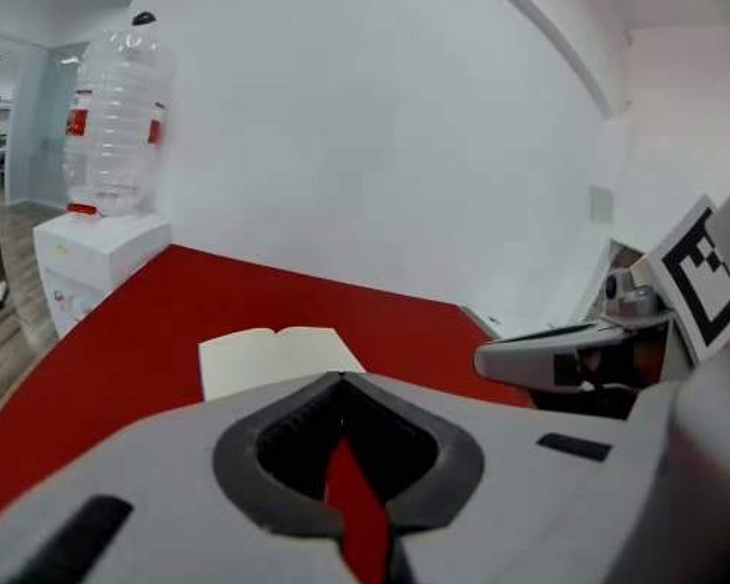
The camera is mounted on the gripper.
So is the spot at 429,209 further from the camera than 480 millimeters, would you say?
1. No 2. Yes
2. Yes
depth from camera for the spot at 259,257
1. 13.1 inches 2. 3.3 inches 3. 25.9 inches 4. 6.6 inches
3. 25.9 inches
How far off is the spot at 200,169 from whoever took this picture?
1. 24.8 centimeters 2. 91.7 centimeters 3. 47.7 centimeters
3. 47.7 centimeters
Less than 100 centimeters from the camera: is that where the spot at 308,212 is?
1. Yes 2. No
1. Yes
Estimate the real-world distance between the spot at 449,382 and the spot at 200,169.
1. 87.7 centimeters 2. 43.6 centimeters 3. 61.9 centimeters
1. 87.7 centimeters
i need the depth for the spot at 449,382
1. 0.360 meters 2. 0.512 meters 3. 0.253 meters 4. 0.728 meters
2. 0.512 meters
